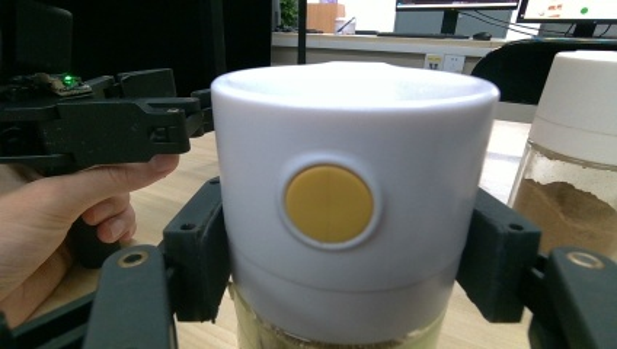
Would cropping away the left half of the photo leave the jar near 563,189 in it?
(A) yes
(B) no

A

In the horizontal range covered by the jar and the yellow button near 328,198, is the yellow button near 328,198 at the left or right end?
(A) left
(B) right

A

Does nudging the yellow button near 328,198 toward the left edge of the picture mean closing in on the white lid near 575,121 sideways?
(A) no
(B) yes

A

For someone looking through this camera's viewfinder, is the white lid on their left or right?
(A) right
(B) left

A

